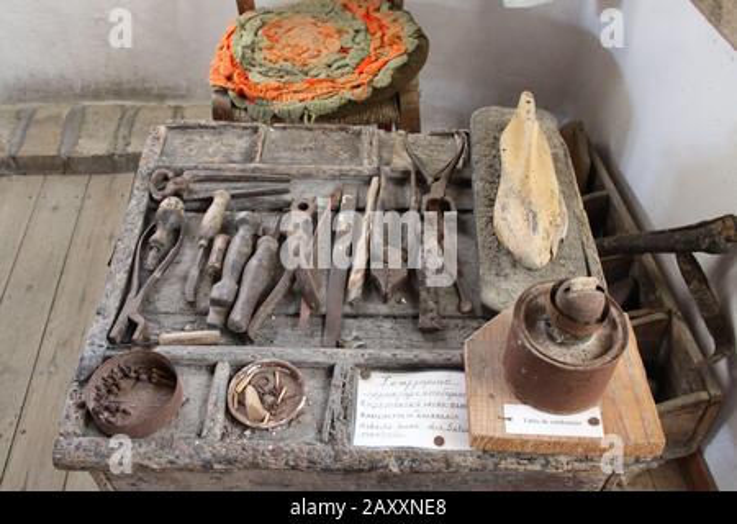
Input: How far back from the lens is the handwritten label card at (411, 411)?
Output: ~1080 millimetres
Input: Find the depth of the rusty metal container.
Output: ~976 millimetres
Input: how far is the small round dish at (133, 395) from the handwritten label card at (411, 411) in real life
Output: ~266 millimetres
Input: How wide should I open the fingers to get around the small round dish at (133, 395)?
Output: ~91 millimetres
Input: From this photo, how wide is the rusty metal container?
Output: ~118 millimetres
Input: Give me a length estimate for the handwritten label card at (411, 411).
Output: ~104 millimetres
